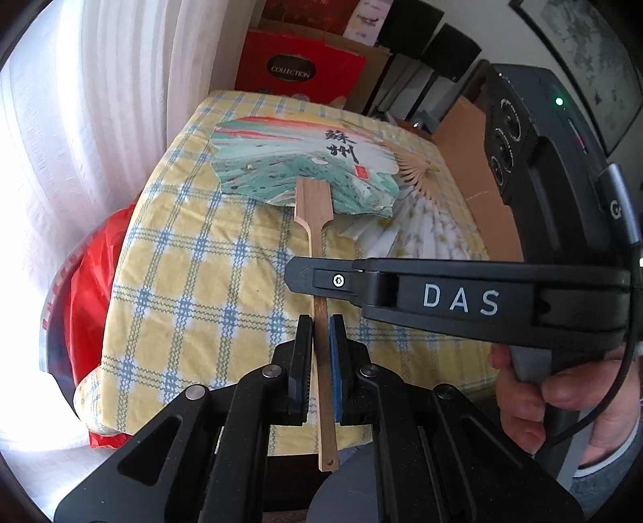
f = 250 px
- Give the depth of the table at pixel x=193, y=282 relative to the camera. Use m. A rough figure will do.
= 0.14
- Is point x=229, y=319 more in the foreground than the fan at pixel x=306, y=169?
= Yep.
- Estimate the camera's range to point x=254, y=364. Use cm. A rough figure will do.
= 13
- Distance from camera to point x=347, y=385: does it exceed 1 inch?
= Yep.
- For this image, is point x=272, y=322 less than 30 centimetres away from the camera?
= Yep.
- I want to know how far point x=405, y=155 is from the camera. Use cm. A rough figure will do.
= 29
